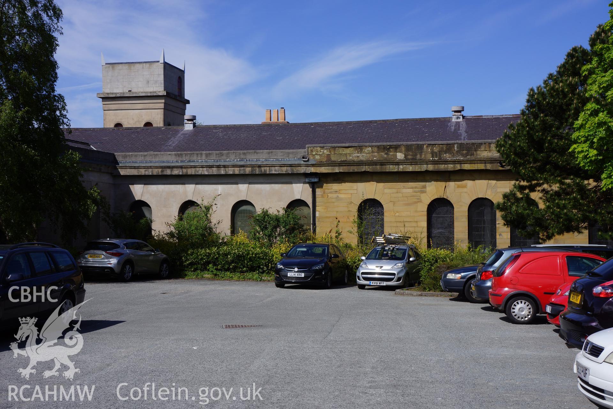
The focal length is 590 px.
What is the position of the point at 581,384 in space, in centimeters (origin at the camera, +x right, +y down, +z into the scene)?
(262, 172, 564)

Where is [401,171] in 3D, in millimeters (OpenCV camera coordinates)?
(4175, -1466, 26047)

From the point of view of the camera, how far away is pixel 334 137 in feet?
98.6

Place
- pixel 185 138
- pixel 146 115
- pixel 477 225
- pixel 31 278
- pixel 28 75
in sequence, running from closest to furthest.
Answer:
pixel 31 278, pixel 28 75, pixel 477 225, pixel 185 138, pixel 146 115

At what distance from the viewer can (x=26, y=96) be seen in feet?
59.7

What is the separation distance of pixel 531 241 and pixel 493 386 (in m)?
20.1

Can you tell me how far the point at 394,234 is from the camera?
25406 mm

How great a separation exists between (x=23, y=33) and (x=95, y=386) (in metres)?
15.5

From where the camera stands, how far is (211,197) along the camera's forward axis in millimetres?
28266

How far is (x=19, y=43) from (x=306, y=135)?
50.3ft

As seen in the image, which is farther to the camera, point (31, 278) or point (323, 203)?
point (323, 203)

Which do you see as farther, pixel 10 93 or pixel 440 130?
pixel 440 130

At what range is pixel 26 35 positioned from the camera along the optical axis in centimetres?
1850

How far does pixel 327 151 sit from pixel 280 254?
736cm

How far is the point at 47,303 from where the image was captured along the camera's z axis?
9.77 metres

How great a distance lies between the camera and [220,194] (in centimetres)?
2822

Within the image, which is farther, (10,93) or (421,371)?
(10,93)

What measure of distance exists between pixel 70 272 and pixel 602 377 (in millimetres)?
8787

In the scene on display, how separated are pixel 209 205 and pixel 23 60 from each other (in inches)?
436

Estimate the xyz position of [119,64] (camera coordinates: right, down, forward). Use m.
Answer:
(-14.44, -10.77, 45.69)

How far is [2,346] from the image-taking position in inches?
344

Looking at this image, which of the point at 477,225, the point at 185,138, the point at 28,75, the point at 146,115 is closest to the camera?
the point at 28,75

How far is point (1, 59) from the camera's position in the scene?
18.1 metres
